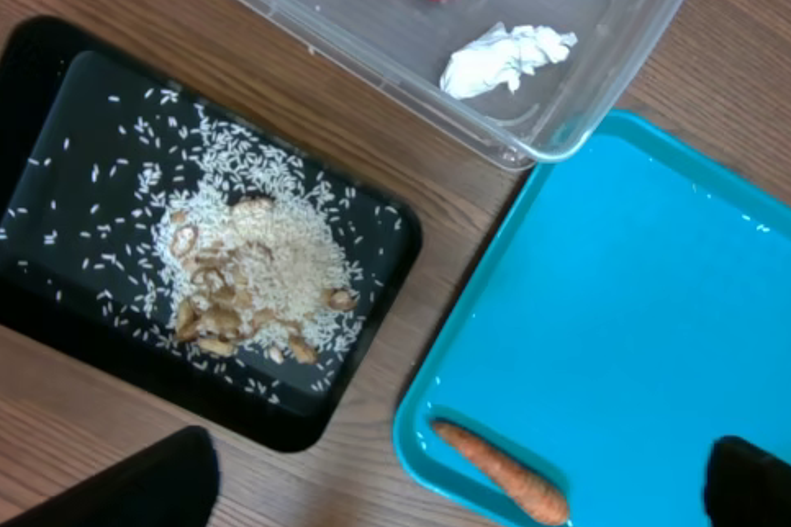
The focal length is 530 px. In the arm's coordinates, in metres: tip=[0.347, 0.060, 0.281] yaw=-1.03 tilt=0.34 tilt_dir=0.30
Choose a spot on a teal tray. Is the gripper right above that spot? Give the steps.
Teal tray: at (670, 321)
Where the gripper would land: (428, 265)
Gap right in the picture ≈ 0.179 m
Gap up in the picture ≈ -0.042 m
Picture right, in the arm's axes = (cos(yaw), sin(yaw)) = (cos(-1.03), sin(-1.03)) = (0.515, -0.857)
Picture up, in the arm's axes = (-sin(yaw), cos(yaw)) = (0.857, 0.515)
Move = gap right · picture right + gap up · picture up = 0.179 · (0.515, -0.857) + (-0.042) · (0.857, 0.515) = (0.056, -0.175) m
New position = tip + move = (0.347, 0.060) + (0.056, -0.175) = (0.403, -0.115) m
Length of the move = √(0.056² + (-0.175)²) = 0.184 m
Lined up (within 0.02 m)? 0.184 ≥ 0.02, so no
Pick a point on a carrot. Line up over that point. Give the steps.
Carrot: at (524, 486)
Where the gripper would land: (428, 265)
Gap right in the picture ≈ 0.069 m
Gap up in the picture ≈ -0.159 m
Picture right, in the arm's axes = (cos(yaw), sin(yaw)) = (cos(-1.03), sin(-1.03)) = (0.515, -0.857)
Picture up, in the arm's axes = (-sin(yaw), cos(yaw)) = (0.857, 0.515)
Move = gap right · picture right + gap up · picture up = 0.069 · (0.515, -0.857) + (-0.159) · (0.857, 0.515) = (-0.101, -0.141) m
New position = tip + move = (0.347, 0.060) + (-0.101, -0.141) = (0.246, -0.081) m
Length of the move = √((-0.101)² + (-0.141)²) = 0.173 m
Lined up to begin with (within 0.02 m)? 0.173 ≥ 0.02, so no
